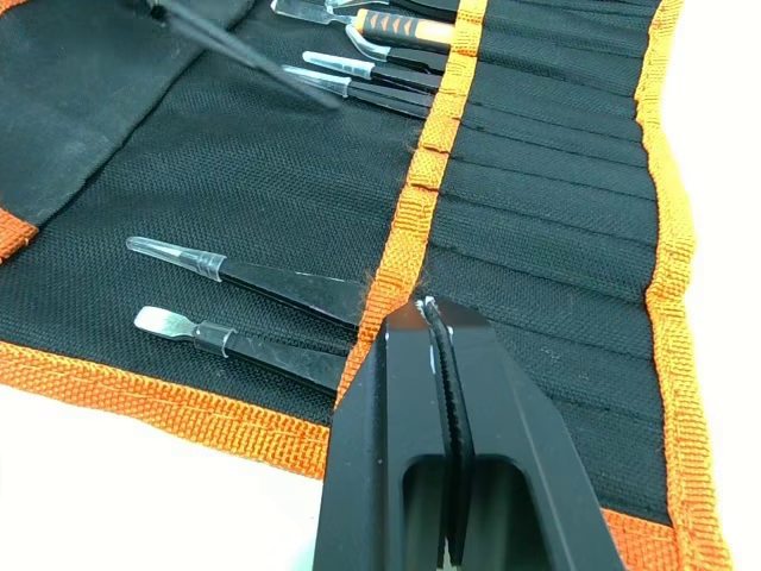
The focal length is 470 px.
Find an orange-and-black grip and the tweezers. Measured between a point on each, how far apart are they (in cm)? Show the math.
Orange-and-black grip: at (378, 26), depth ≈ 15.3 cm
Tweezers: at (331, 300), depth ≈ 10.7 cm
Offset across the image ≈ 8.9 cm
Depth offset = 15.3 - 10.7 = 4.6 cm
Distance = √(offset across the image² + depth offset²) = √(8.9² + 4.6²) = 10.0 cm
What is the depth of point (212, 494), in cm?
8.8
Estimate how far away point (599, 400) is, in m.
0.099
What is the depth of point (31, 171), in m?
0.124
